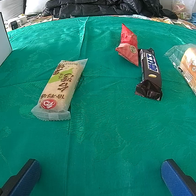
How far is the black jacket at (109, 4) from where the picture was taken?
About 0.75 metres.

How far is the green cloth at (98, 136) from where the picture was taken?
About 0.12 metres.

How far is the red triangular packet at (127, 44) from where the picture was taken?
About 0.20 metres.

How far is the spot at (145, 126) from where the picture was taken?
About 0.13 metres.

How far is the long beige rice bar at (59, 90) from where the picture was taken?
About 0.14 metres.

